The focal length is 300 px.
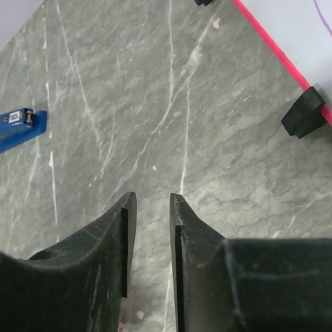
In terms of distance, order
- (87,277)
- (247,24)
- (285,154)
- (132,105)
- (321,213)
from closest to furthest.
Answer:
(87,277) < (321,213) < (285,154) < (247,24) < (132,105)

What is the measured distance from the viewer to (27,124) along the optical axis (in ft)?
1.311

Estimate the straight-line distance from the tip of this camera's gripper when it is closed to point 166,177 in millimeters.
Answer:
124

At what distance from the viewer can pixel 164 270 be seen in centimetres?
25.7

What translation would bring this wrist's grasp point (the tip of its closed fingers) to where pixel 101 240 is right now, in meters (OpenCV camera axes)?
(-0.012, 0.004, -0.062)

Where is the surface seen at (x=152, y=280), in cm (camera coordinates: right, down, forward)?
(-1.2, 10.0, 26.3)

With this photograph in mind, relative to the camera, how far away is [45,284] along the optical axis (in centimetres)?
4.5

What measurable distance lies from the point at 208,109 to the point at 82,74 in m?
0.205

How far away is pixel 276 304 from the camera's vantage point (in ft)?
0.098

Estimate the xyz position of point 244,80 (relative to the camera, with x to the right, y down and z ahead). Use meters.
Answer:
(0.063, -0.068, 0.240)

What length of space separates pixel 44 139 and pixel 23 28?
24.7 cm

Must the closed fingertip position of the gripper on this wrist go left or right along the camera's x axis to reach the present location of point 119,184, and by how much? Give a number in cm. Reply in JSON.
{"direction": "left", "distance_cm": 4.0}

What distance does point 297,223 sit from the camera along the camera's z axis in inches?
7.83

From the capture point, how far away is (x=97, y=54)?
371 mm

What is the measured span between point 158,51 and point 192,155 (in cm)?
12.0

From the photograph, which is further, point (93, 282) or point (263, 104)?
point (263, 104)

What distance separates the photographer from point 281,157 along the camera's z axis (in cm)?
21.2

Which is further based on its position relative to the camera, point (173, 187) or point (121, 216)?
point (173, 187)

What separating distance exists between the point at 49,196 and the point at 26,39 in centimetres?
29.6

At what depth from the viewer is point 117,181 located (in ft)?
1.022

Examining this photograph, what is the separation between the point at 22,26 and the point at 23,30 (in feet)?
0.042

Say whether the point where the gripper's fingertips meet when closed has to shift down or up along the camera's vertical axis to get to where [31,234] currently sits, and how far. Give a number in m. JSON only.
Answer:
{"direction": "down", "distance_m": 0.072}

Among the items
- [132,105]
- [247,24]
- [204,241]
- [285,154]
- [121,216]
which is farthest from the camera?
[132,105]

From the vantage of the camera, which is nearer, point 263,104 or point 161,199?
point 263,104

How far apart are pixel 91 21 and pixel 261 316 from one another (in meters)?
0.429

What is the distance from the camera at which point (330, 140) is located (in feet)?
0.640

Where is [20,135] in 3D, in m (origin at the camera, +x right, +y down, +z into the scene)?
(-0.215, -0.046, 0.442)
